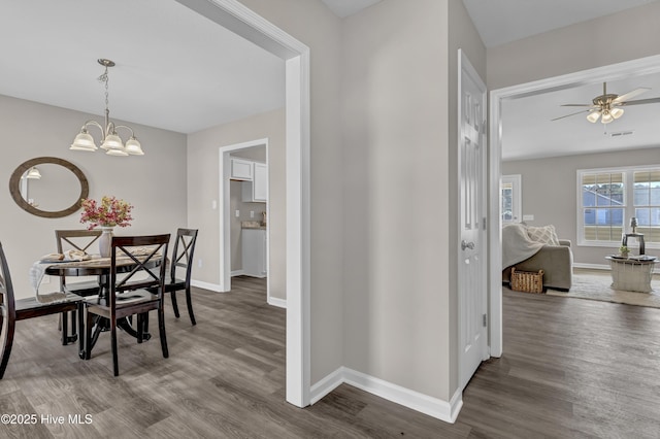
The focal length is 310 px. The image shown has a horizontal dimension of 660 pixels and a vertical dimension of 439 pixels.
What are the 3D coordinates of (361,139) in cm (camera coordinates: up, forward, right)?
(54, 213, 21)

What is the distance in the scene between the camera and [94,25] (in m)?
2.32

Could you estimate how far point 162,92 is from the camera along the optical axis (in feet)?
11.7

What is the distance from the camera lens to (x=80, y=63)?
114 inches

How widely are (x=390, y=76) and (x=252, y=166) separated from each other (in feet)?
13.4

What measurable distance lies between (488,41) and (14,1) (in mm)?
3383

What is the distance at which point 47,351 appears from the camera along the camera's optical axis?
265cm

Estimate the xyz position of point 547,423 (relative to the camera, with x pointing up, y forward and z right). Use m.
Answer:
(-1.12, 1.73, 1.20)

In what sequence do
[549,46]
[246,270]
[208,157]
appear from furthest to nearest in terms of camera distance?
[246,270], [208,157], [549,46]

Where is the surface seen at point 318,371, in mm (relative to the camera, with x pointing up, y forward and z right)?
(-968, 1996, -75)

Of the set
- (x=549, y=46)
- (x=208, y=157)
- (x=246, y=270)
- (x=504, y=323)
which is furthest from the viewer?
(x=246, y=270)

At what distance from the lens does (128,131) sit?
476 cm

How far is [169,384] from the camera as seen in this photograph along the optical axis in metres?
2.15

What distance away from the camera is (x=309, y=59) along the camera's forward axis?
1944 mm

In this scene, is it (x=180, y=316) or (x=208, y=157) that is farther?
(x=208, y=157)

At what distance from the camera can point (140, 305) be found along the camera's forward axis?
2.50 meters

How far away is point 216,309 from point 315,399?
2353 millimetres

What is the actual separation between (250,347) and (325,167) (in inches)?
68.5

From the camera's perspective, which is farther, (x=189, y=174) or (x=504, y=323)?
(x=189, y=174)

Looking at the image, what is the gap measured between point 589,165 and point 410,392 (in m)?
7.90

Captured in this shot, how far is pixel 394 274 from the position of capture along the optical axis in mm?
1979

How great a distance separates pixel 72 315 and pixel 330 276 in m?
2.44

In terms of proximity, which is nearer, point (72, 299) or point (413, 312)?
point (413, 312)
